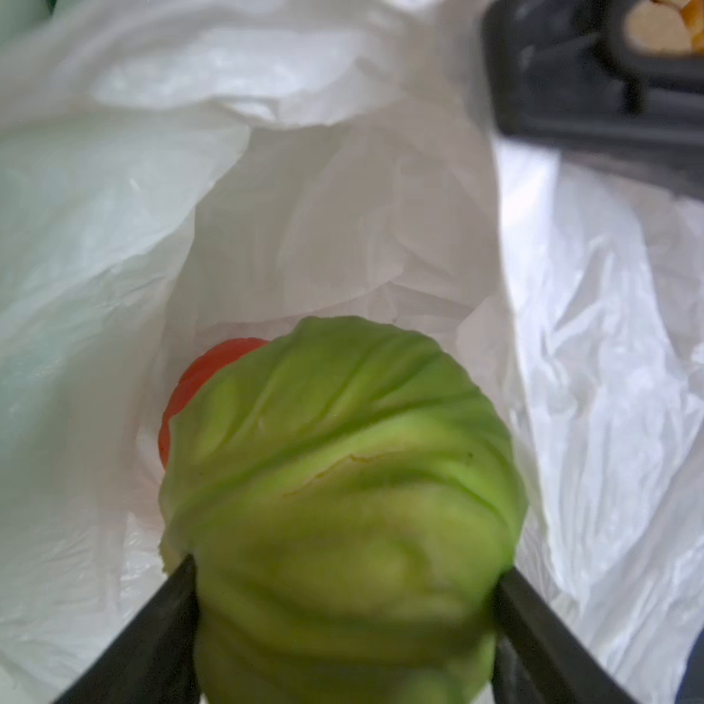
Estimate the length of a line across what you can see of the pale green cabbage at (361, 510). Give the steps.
Real span ≈ 7.9 cm
Edge pixels: (162, 510), (524, 510)
Span in pixels = 524 - 162 = 362 px
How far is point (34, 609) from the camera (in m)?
0.177
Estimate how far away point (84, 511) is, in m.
0.184
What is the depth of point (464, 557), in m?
0.074
